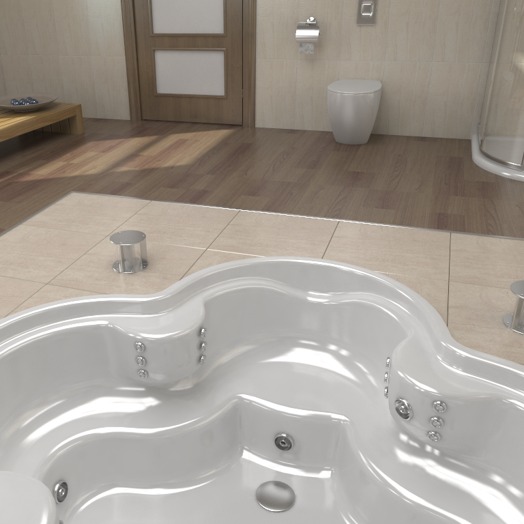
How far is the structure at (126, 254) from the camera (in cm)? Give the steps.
Endpoints: (128, 230), (128, 273)
True size ≈ 18.0 cm
Size in the image = 273 - 230 = 43 px
Focal length ≈ 610 px
Distance = focal length * true size / size in the image = 610 * 18.0 / 43 = 255.3 cm
